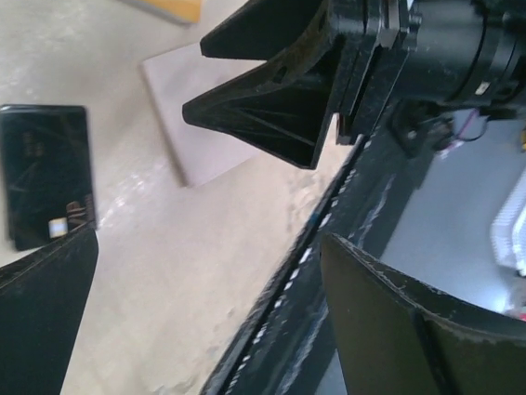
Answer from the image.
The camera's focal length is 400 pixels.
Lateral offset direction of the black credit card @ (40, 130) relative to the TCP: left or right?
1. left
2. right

1

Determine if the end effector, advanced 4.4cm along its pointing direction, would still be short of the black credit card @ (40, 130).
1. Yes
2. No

1

